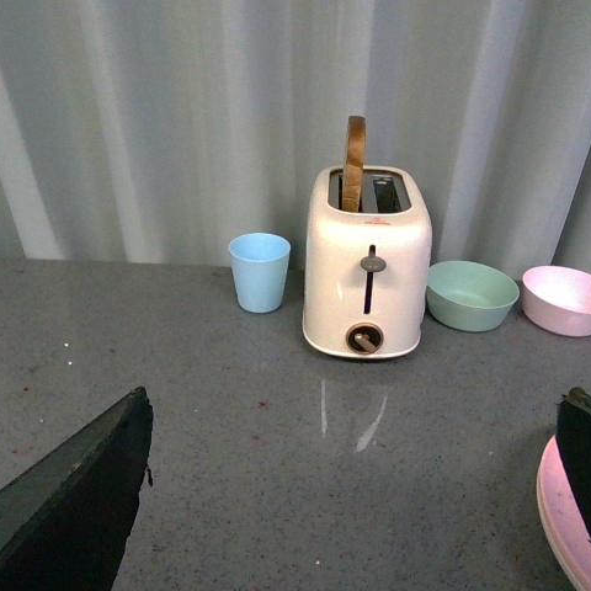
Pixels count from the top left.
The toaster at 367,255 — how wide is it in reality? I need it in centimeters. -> Approx. 12.7 cm.
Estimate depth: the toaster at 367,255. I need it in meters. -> Approx. 0.479 m.
